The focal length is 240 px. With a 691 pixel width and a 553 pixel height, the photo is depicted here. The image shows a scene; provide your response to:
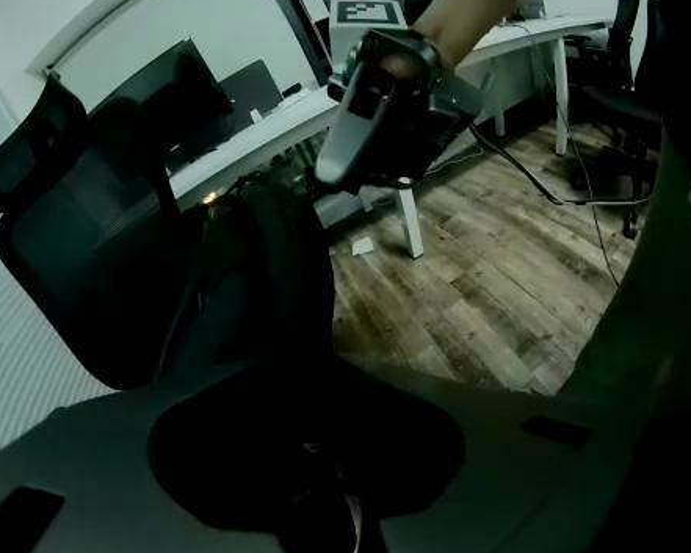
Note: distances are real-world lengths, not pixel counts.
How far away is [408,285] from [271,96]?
1133 millimetres

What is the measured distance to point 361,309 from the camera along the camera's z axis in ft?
3.684

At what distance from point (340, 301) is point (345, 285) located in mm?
94

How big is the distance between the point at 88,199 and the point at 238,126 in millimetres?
911

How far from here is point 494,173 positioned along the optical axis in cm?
135.4

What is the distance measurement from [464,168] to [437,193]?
32.3 cm

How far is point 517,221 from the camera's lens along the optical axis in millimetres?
1082

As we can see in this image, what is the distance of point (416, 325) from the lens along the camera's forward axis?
0.984m

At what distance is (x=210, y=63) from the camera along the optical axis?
0.837m

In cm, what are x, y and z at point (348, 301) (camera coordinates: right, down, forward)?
(1.6, 12.2, 116.9)

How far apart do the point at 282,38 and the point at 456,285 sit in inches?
62.56

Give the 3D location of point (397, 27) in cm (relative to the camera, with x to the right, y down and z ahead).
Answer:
(5.1, -18.4, 12.4)

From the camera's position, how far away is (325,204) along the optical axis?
1637mm

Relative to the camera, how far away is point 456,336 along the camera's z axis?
89.6 cm

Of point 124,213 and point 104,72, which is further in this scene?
point 104,72

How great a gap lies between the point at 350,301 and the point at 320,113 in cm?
83.5

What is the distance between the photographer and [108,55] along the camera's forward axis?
528 mm

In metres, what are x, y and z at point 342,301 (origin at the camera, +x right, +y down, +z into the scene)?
(-0.014, 0.124, 1.186)

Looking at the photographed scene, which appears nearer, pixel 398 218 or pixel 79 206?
pixel 79 206

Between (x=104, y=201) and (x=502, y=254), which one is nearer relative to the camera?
(x=104, y=201)

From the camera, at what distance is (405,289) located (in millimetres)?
1111
